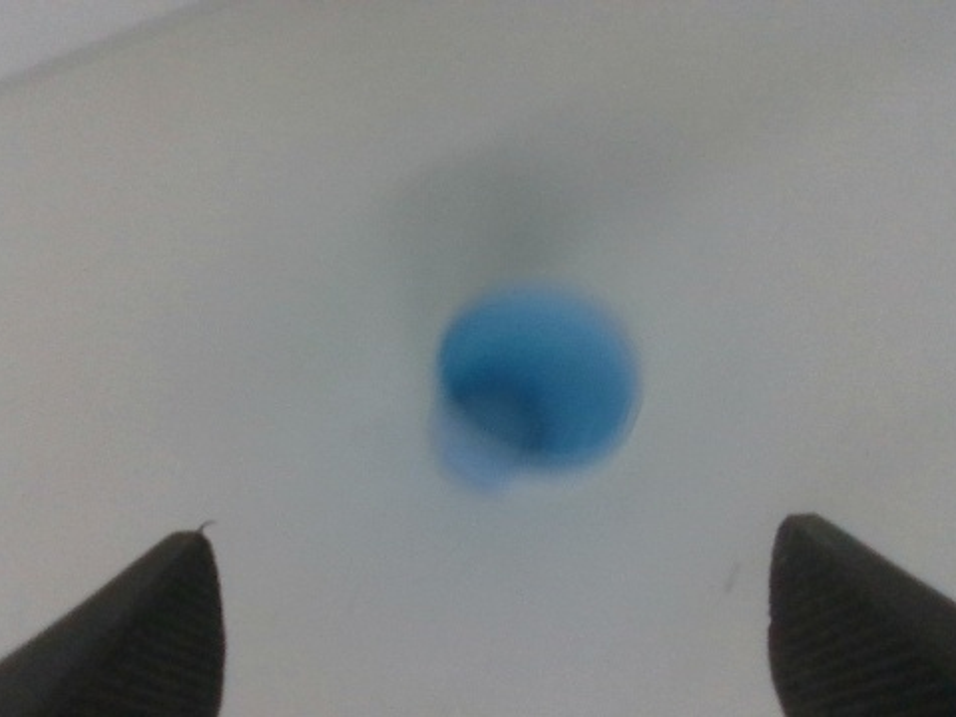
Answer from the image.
Prompt: Is the cup seen at x=536, y=383 leftward or rightward of the gripper?
Response: Right

Prompt: how much further does the gripper need to advance to be level with the cup seen at x=536, y=383
Give it in millimeters.
Response: Around 252 millimetres

